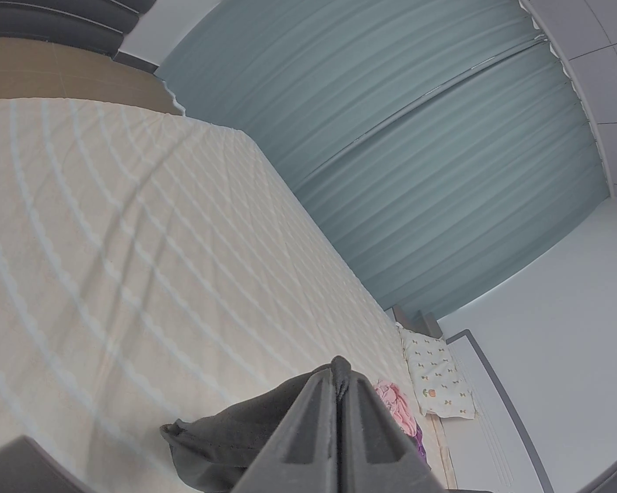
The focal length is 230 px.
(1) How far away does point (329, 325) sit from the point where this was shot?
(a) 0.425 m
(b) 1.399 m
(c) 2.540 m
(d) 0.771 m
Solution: d
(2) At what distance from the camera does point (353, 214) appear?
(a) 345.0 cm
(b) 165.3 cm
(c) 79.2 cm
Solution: b
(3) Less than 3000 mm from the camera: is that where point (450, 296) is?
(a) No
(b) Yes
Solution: b
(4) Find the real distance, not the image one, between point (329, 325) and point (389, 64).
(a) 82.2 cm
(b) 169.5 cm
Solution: b
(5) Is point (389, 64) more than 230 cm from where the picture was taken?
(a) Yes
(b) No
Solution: b
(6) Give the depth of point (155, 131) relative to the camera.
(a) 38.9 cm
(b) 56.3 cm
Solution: b
